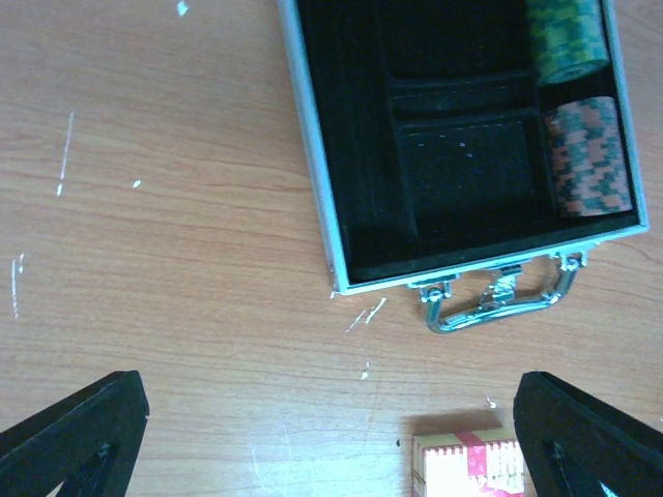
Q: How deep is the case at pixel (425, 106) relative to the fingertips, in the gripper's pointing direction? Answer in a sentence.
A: To be level with the case at pixel (425, 106), the gripper must still advance 20 cm.
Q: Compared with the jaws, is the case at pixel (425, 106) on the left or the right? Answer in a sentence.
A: To bring the tool in line with the case at pixel (425, 106), nudge it right.
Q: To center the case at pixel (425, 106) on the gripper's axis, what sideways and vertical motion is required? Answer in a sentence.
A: The sideways and vertical offset from the gripper's axis to the case at pixel (425, 106) is 6 cm to the right and 5 cm up.
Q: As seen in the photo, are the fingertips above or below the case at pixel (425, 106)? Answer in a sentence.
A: The fingertips appear below the case at pixel (425, 106) in the photo.
